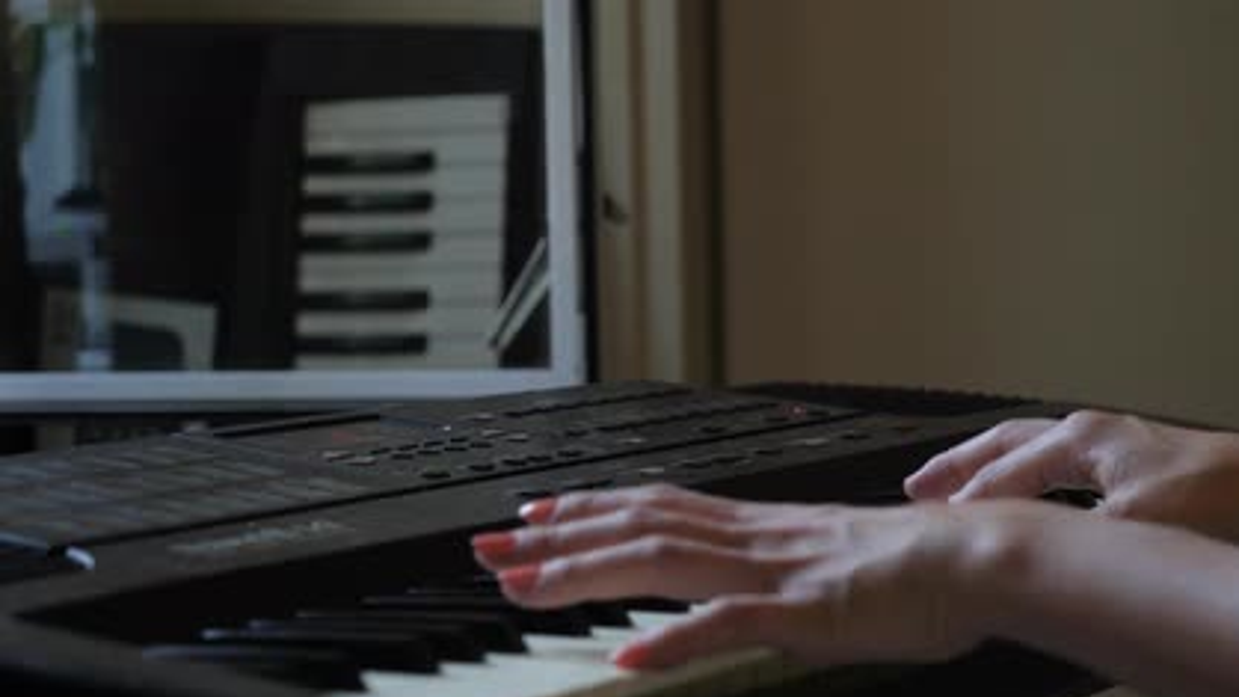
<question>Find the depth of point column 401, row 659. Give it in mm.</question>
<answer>Roughly 1243 millimeters.</answer>
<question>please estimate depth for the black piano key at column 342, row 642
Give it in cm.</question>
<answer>Estimated at 124.0 centimeters.</answer>
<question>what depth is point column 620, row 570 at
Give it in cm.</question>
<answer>Depth: 127.7 centimeters.</answer>
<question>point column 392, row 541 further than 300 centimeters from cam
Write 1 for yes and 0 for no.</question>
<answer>0</answer>
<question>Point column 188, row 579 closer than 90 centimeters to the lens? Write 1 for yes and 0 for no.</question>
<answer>0</answer>
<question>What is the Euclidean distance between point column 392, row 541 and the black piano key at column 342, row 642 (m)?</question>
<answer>About 0.137 meters apart.</answer>
